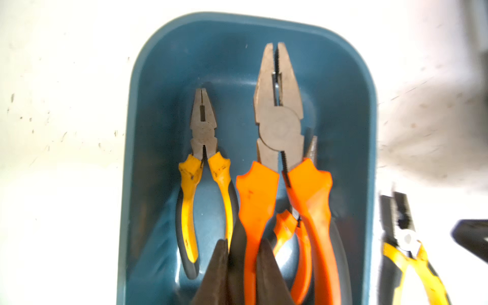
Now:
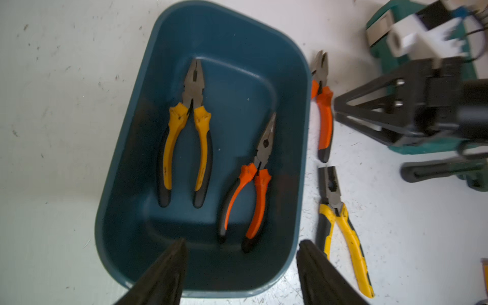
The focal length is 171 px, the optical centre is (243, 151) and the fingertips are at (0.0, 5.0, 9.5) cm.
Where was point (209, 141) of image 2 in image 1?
[232, 195]
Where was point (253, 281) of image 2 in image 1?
out of view
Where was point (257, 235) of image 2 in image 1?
[305, 300]
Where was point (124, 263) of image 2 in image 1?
out of view
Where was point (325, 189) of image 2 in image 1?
[392, 226]
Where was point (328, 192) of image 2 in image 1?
[397, 229]
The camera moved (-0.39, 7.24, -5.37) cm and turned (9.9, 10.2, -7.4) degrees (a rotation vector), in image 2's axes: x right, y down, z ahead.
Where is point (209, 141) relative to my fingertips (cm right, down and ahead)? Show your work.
Same point in image 1: (232, 195)
Lens distortion: small
Without the rotation = (232, 195) rotated by (-9.9, -10.2, 7.4) degrees = (191, 226)
Disparity in y = 226 − 141 = 85 px
Pixels from centre = 226 − 151 = 75 px
Depth = (focal length × move down − pixels from centre × move ahead) ÷ disparity = (171 × 7.24 − 75 × (-5.37)) ÷ 85 = (1238.04 − (-402.75)) ÷ 85 = 1640.79 ÷ 85 = 19.3 cm
Right of the camera = (x − centre x) × depth ÷ focal length = (209 − 243) × 19.3 ÷ 171 = -3.8 cm
Down from the camera = (y − centre y) × depth ÷ focal length = (141 − 151) × 19.3 ÷ 171 = -1.1 cm
Offset = (right, down, depth) − fingertips = (-3.8, -1.1, 19.3) − (0.0, 5.0, 9.5) = (-3.8, -6.1, 9.8) cm
Would the fingertips close on that exact spot? no
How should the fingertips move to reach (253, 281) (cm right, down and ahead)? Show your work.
Same point in image 1: out of view, so can't triangulate
Estimated depth ≈ 15.1 cm
Right of the camera ≈ 0.9 cm
Down from the camera ≈ 10.8 cm
Offset = (right, down, depth) − fingertips = (0.9, 10.8, 15.1) − (0.0, 5.0, 9.5) = (0.9, 5.8, 5.6) cm
Would the fingertips close on that exact spot? no
